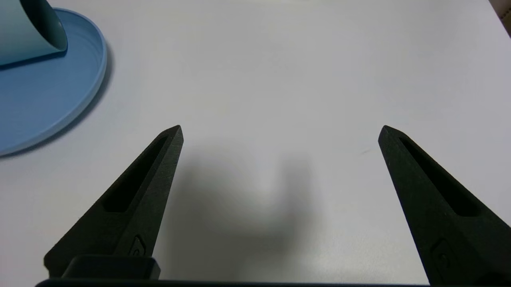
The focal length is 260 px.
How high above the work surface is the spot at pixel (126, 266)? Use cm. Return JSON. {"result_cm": 15.9}
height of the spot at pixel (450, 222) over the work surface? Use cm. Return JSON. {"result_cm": 14.8}
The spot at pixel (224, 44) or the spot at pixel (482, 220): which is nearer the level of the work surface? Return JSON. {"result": "spot at pixel (224, 44)"}
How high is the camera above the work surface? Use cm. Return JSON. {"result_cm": 22.1}
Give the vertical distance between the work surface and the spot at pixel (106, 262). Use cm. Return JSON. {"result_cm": 15.9}
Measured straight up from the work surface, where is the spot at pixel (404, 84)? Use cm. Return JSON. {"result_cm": 0.0}
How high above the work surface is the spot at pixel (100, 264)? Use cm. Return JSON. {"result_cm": 15.9}
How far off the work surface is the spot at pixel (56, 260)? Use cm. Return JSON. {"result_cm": 15.7}
